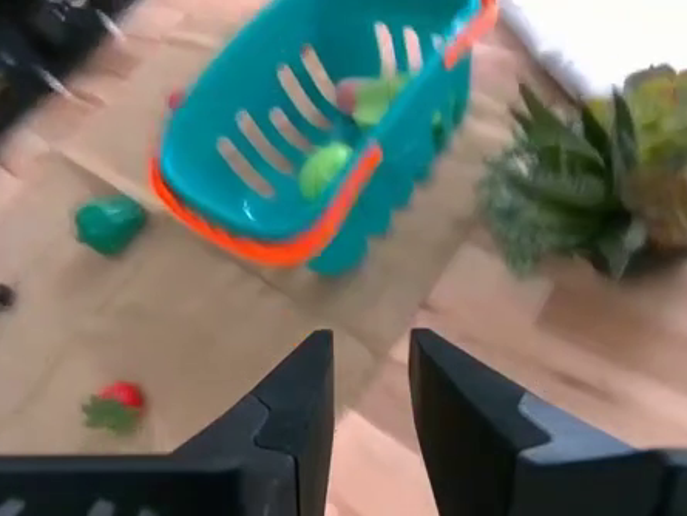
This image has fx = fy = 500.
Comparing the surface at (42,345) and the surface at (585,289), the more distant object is the surface at (42,345).
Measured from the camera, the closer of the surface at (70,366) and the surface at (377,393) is the surface at (377,393).
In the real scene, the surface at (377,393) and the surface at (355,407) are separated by 1.6 centimeters, point to point.
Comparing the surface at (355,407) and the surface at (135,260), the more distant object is the surface at (135,260).
